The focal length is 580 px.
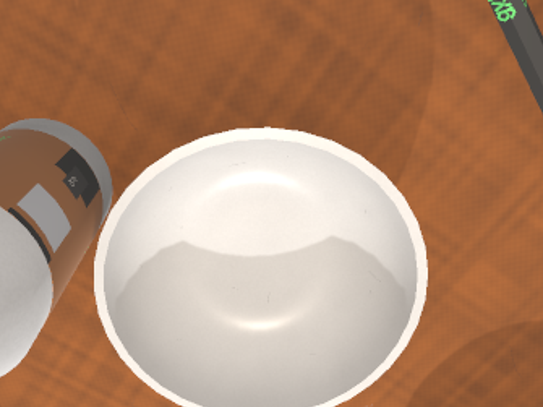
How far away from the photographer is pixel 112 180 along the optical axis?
189mm

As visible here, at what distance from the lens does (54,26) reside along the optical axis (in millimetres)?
172

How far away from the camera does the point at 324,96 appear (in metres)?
0.183

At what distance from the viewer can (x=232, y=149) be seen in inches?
6.70
